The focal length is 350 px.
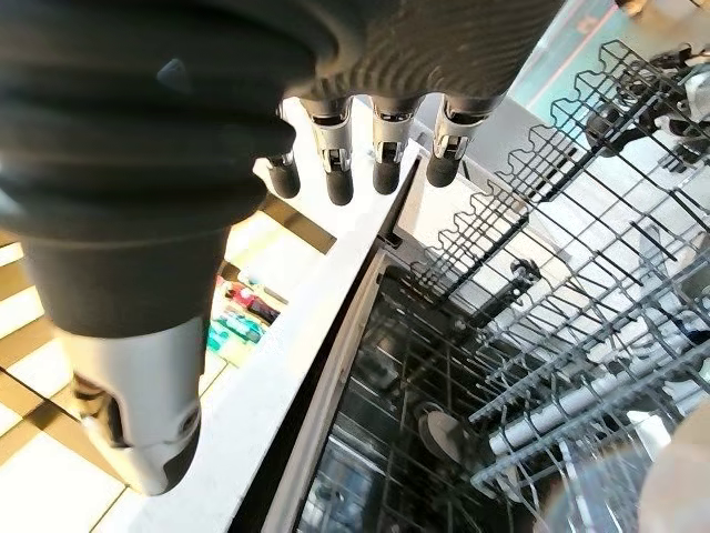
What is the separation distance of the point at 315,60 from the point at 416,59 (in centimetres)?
2.7

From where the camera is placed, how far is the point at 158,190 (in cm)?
5.1

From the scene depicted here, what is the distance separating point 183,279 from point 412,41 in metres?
0.07

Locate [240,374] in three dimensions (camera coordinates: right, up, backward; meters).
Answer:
(-0.067, -0.060, -0.234)

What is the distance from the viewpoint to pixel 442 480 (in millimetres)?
342

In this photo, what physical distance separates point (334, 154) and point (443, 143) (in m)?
0.05

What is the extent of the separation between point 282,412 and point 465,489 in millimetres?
227

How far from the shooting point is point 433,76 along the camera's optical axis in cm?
8.4

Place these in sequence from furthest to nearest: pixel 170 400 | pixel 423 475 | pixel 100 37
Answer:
pixel 423 475 > pixel 170 400 > pixel 100 37

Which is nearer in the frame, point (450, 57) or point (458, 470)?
point (450, 57)

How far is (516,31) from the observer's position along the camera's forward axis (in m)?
0.07

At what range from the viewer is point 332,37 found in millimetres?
62

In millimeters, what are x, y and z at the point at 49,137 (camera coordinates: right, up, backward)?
(-36, 18, -43)

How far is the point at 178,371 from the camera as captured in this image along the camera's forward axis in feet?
0.23

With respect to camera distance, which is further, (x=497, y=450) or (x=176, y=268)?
(x=497, y=450)

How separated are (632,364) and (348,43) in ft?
1.20

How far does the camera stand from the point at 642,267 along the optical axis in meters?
0.38

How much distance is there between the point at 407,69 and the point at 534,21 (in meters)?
0.03

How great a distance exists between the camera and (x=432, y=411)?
40.6 cm

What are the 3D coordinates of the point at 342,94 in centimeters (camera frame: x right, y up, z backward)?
(0.1, 4.9, -9.0)

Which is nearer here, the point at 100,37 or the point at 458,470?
the point at 100,37

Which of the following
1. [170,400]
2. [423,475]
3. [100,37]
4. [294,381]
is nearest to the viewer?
[100,37]

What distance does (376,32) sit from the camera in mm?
69
